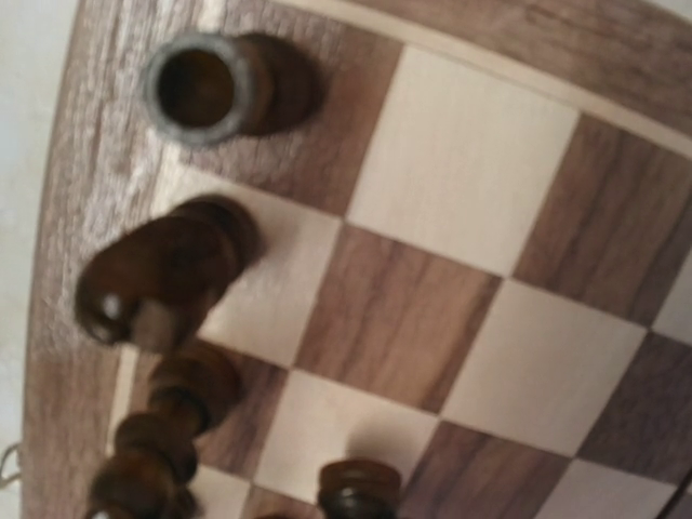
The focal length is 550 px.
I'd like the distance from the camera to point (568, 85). Looks like 8 cm.
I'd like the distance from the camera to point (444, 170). Looks like 9 cm.
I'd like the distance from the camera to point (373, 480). Looks like 9 cm.
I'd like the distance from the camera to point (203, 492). Looks like 12 cm.
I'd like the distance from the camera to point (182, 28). Looks like 8 cm.
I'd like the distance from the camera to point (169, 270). Looks like 7 cm.
